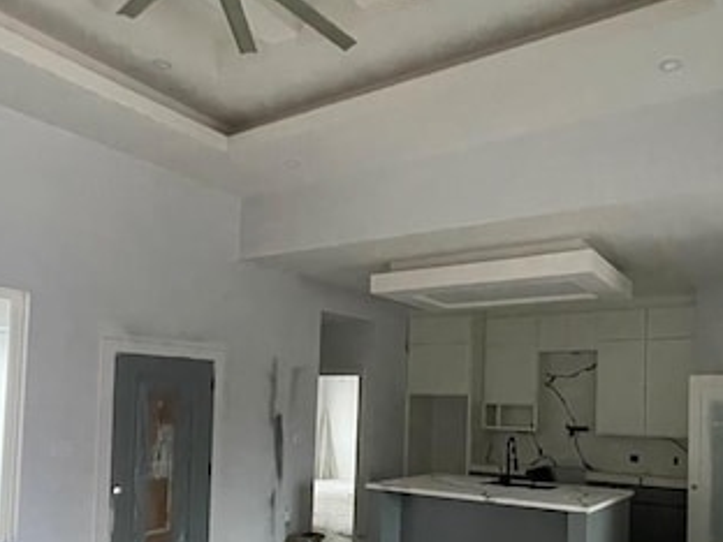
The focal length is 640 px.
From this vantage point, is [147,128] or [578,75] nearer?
[578,75]

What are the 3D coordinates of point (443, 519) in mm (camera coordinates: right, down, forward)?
(665, 2011, 4874)

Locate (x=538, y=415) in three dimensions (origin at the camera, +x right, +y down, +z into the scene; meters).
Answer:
(2.03, 1.64, 6.89)

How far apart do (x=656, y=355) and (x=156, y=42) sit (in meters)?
4.90

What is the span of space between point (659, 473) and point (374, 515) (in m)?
3.06

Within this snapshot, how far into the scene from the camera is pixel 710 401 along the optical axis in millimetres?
4898

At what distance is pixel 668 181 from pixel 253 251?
3393mm

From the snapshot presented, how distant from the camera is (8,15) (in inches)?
157

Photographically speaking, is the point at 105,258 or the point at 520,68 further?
the point at 105,258

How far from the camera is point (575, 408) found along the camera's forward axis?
6738 millimetres

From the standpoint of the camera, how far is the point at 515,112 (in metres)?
3.91

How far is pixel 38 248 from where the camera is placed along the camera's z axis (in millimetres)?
4616

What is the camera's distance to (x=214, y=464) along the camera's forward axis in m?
5.41

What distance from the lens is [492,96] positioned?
149 inches

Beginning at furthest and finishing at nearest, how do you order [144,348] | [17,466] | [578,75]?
1. [144,348]
2. [17,466]
3. [578,75]

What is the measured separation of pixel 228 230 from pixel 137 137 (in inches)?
45.4

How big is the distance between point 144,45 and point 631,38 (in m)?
2.68

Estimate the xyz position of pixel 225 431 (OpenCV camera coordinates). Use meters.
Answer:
(-1.11, 1.39, 5.51)

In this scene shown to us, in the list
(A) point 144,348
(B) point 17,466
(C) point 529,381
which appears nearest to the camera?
(B) point 17,466

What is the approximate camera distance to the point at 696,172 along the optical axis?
3.45 meters

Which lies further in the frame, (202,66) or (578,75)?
(202,66)

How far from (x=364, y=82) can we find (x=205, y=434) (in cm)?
304

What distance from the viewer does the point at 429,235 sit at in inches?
182
